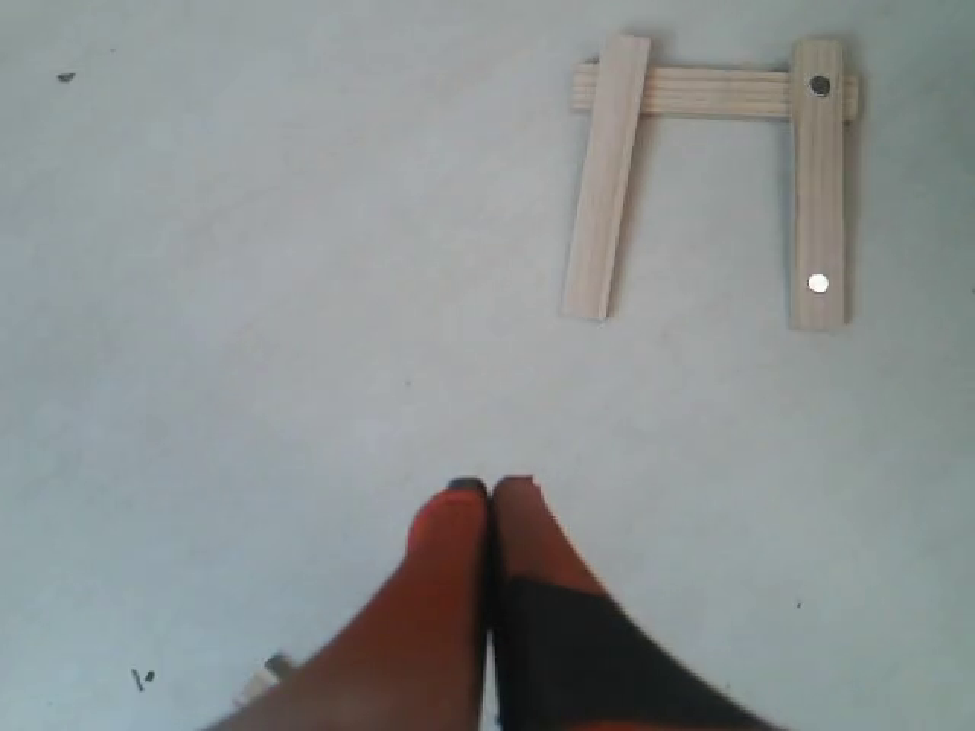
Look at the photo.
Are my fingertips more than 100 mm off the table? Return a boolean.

true

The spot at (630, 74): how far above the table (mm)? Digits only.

16

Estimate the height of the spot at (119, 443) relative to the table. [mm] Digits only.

0

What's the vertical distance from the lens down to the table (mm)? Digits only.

289

